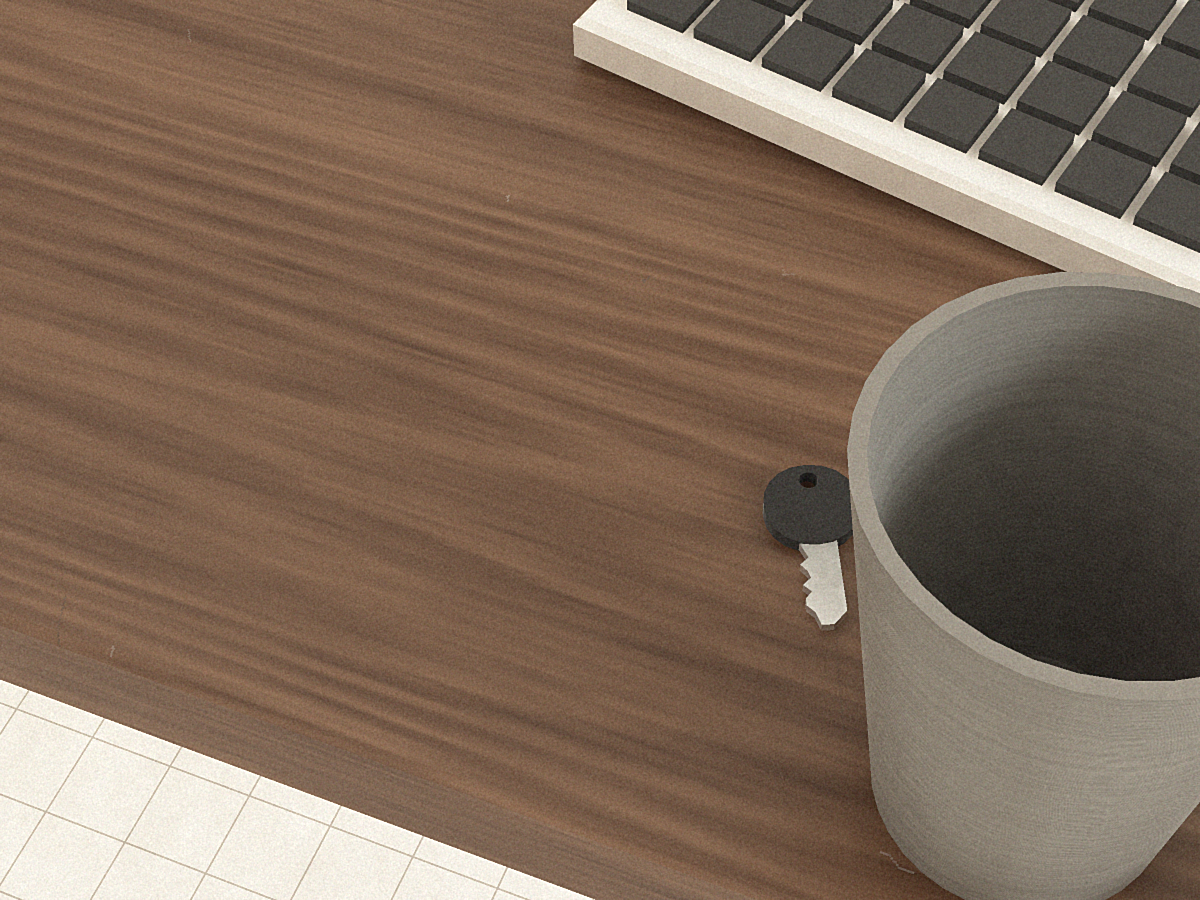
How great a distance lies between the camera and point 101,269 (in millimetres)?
465

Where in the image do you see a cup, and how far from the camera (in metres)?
(1051, 559), 0.374 metres

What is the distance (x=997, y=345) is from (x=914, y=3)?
18.3 cm

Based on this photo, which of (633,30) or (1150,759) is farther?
(633,30)

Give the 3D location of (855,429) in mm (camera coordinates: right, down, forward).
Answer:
(39, -3, 310)

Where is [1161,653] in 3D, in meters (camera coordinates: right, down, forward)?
(0.103, 0.037, 0.371)

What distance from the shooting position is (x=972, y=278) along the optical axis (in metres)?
0.458

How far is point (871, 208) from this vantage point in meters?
0.472

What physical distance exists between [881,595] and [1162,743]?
0.046 metres

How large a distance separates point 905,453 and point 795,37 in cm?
17.7

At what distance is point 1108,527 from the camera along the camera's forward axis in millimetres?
364

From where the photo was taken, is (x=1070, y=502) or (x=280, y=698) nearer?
(x=1070, y=502)

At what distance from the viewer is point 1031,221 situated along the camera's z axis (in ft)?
1.482

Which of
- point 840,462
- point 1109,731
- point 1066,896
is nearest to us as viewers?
point 1109,731

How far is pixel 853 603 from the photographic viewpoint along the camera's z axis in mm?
406

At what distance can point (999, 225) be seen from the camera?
0.458m

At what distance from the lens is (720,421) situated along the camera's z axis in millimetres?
435

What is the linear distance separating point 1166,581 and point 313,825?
3.289 feet
